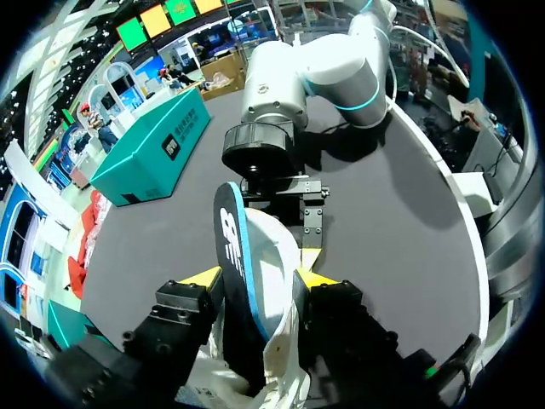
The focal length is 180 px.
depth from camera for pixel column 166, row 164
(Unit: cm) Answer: 38 centimetres
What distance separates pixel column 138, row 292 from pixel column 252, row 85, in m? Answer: 0.42 metres
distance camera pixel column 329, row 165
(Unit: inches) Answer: 12 inches
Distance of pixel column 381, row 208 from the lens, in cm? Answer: 24 centimetres
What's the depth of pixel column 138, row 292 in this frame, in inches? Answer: 10 inches
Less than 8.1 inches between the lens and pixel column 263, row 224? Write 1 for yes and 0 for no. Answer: 1
